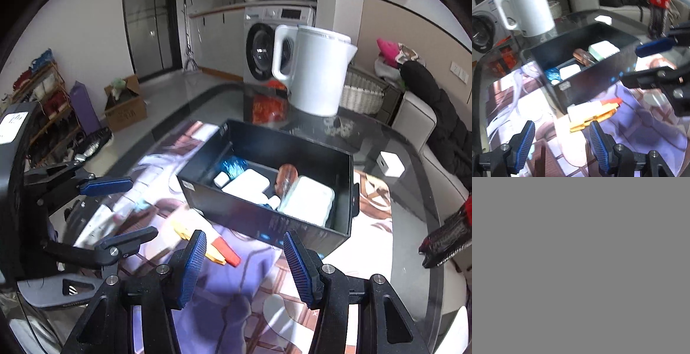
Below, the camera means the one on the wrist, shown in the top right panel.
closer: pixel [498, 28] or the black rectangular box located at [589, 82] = black rectangular box located at [589, 82]
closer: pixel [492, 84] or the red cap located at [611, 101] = red cap located at [611, 101]
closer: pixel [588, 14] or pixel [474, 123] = pixel [474, 123]
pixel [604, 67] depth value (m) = 0.176
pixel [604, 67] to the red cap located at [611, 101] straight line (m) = 0.053
